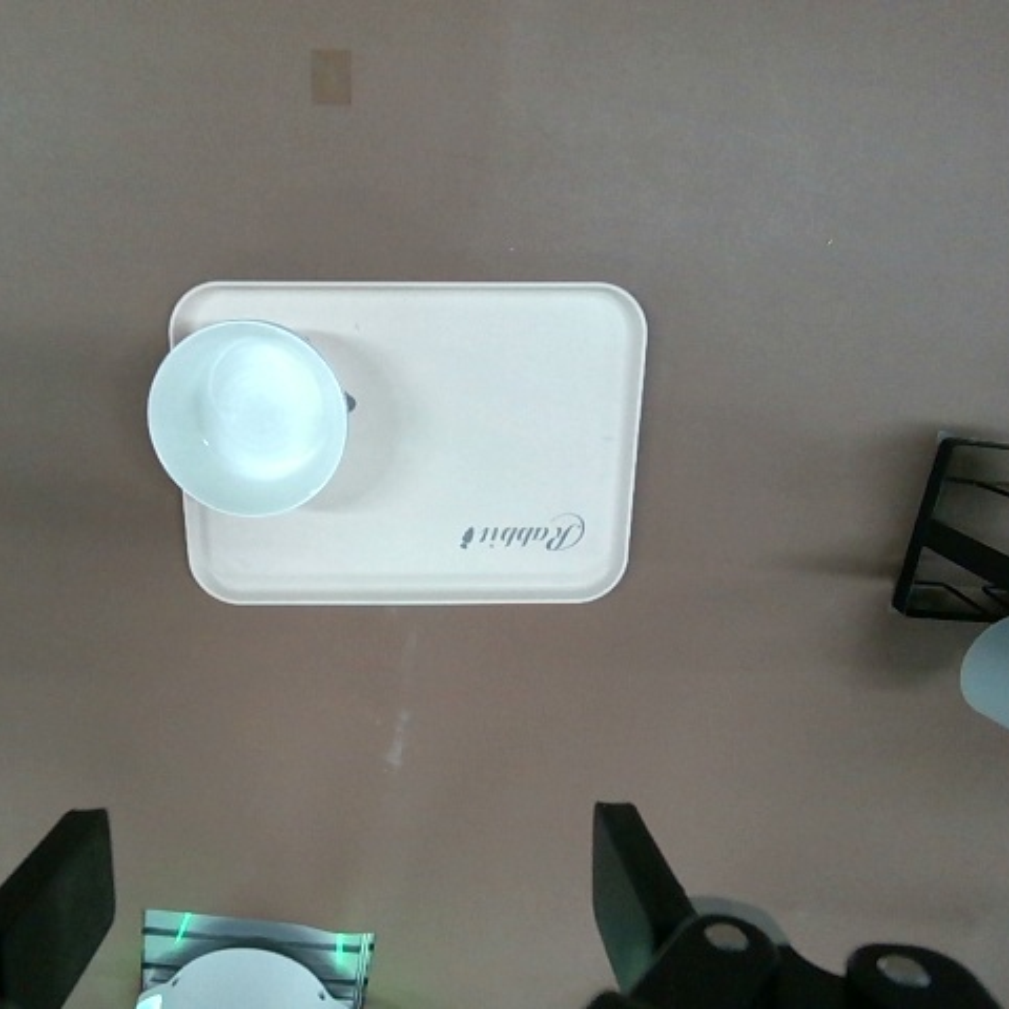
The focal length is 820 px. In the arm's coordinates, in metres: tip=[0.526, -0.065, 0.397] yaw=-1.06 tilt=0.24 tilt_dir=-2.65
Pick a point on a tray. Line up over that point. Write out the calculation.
Tray: at (482, 484)
Going straight down, the gripper lands at: (394, 410)
Gap right in the image ≈ 0.060 m
Gap up in the image ≈ -0.052 m
Image right, in the arm's axes = (cos(yaw), sin(yaw)) = (cos(-1.06), sin(-1.06)) = (0.489, -0.872)
Image up, in the arm's axes = (-sin(yaw), cos(yaw)) = (0.872, 0.489)
Move = gap right × image right + gap up × image up = 0.060 × (0.489, -0.872) + (-0.052) × (0.872, 0.489) = (-0.016, -0.078) m
New position = tip + move = (0.526, -0.065) + (-0.016, -0.078) = (0.510, -0.143) m
Length of the move = √((-0.016)² + (-0.078)²) = 0.080 m
Lined up to begin with (within 0.02 m)? 0.080 ≥ 0.02, so no
